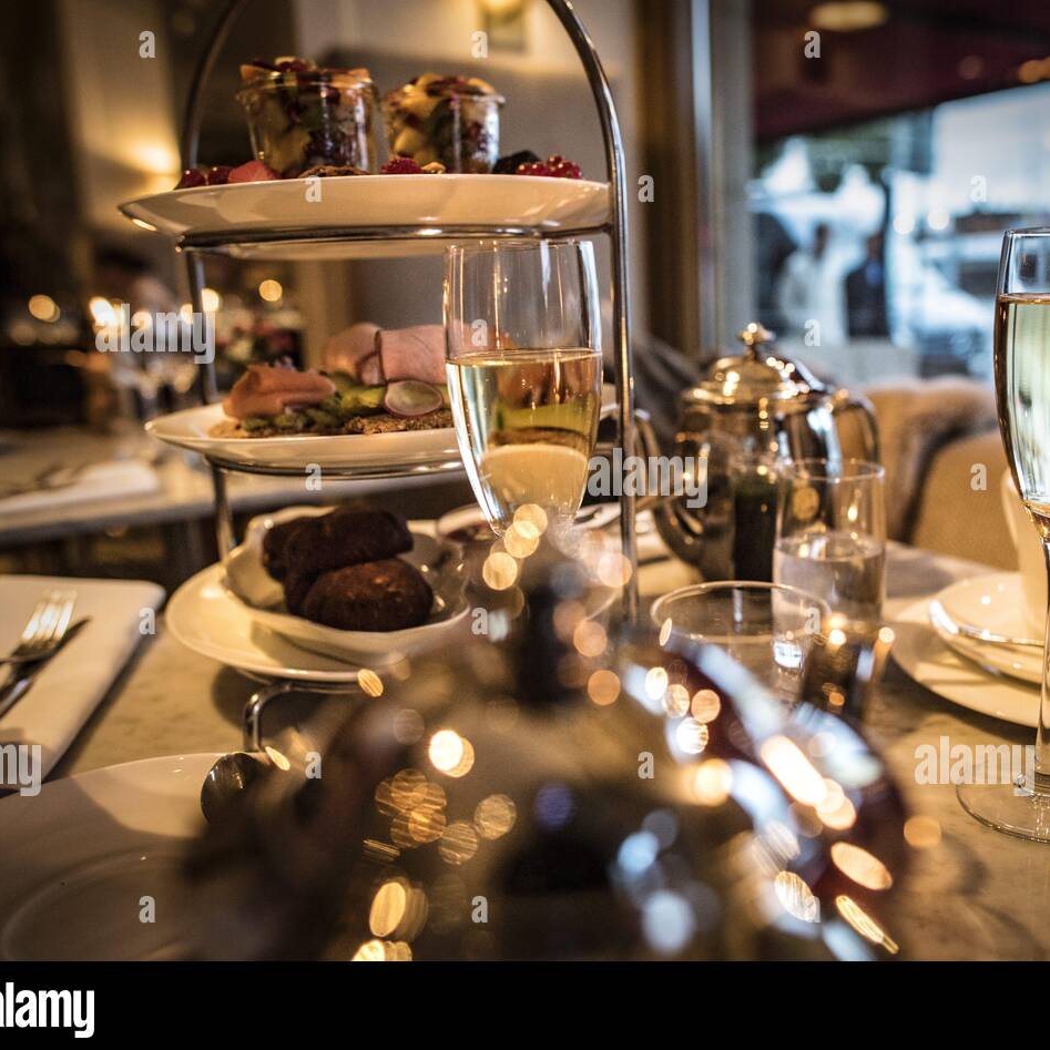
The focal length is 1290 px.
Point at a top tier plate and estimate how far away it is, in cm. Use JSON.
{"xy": [371, 212], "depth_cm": 52.7}
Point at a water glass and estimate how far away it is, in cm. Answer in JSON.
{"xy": [834, 533], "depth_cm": 61.1}
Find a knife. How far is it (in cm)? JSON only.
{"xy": [7, 695], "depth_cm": 56.1}
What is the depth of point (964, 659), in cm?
57.8
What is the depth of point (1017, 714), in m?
0.519
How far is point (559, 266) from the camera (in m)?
0.496
